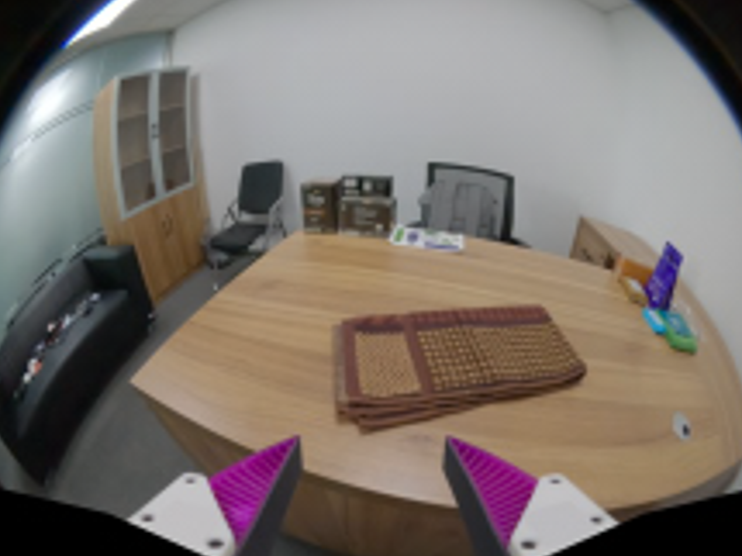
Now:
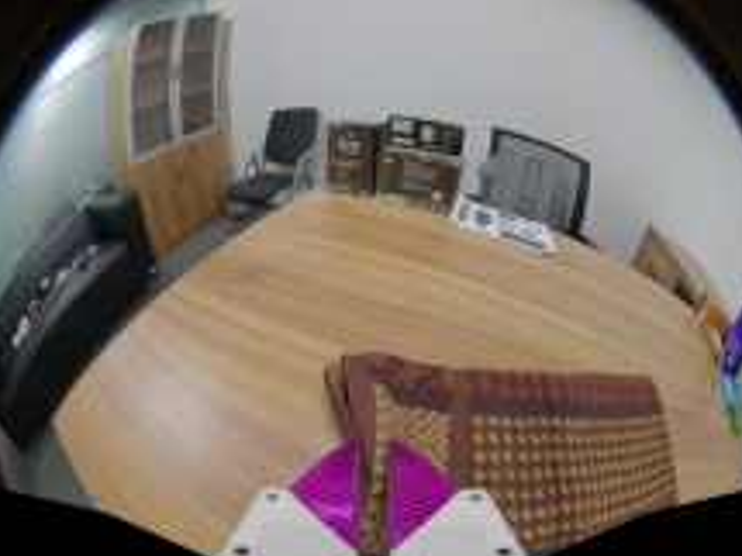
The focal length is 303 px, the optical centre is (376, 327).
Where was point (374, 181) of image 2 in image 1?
[336, 222]
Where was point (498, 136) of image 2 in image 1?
[433, 169]
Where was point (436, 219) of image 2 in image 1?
[380, 242]
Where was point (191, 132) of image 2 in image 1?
[172, 188]
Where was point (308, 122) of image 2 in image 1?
[275, 174]
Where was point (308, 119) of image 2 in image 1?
[275, 170]
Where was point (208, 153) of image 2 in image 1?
[188, 207]
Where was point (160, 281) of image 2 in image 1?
[157, 326]
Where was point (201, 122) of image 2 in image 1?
[180, 179]
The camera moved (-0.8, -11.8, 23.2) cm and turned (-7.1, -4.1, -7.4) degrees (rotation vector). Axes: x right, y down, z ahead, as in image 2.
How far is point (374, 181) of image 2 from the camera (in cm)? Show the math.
In image 1: (336, 222)
Lens distortion: too large to triangulate
Estimated depth ≈ 52.3 cm
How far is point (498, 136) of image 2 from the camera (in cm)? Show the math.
In image 1: (433, 169)
Lens distortion: too large to triangulate
Estimated depth ≈ 87.5 cm
